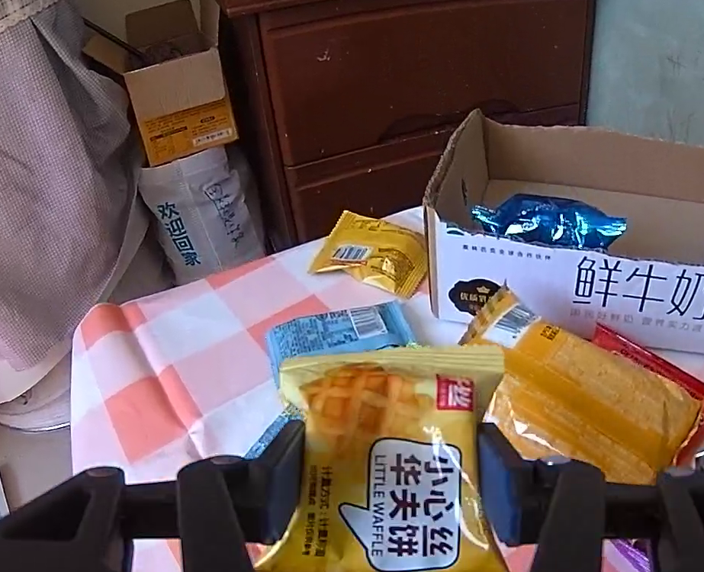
How far back from the lens is the sofa cushion at 696,32, in cm? Round it.
Answer:
51 centimeters.
What's the depth to the yellow Little Waffle packet at 391,474, in cm? Round it.
Answer:
13 centimeters.
So is the small open carton at 178,92 further from the camera than 100 centimeters, would you say?
Answer:
Nope.
camera to the checked tablecloth at 155,367 distance pls
Give it in cm. Round it.
Answer:
36 centimeters.
If you measured straight from the small open carton at 178,92 to the dark wooden cabinet at 422,69 with a ruler, what would you get, in cm? Round it.
Answer:
30 centimeters.
depth of the spot at pixel 566,120
Give it in cm. Round it.
Answer:
74 centimeters.
